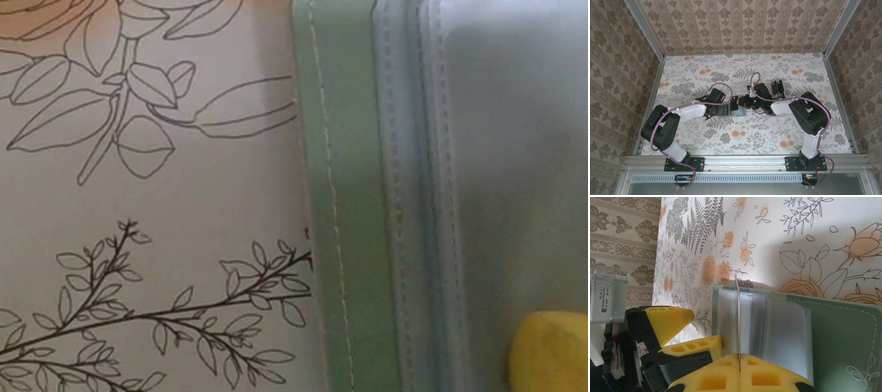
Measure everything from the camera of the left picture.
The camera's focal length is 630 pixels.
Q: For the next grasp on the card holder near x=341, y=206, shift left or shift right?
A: Right.
